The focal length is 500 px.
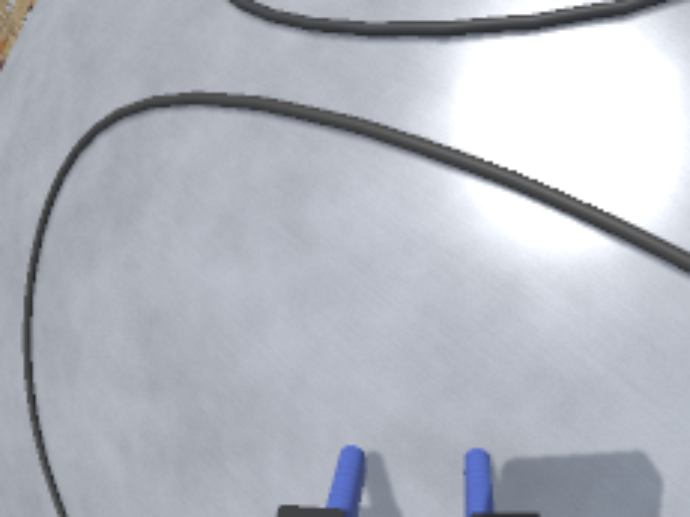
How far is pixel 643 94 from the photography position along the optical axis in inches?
5.36

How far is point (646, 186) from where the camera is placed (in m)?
0.134

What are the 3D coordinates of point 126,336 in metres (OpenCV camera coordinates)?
(-0.106, 0.033, 0.226)

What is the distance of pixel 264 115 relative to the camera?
198mm

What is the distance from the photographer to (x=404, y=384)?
164 mm

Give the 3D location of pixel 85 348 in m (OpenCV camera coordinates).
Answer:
(-0.139, 0.041, 0.242)

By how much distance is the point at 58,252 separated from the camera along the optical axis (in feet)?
0.848

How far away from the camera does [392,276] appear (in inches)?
6.63

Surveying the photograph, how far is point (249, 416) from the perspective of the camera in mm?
191

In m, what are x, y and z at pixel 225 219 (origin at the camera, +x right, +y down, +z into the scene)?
(-0.049, -0.016, 0.202)

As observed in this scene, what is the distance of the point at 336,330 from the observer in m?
0.176

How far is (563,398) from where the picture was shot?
0.460 ft

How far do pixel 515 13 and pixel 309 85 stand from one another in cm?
8.1
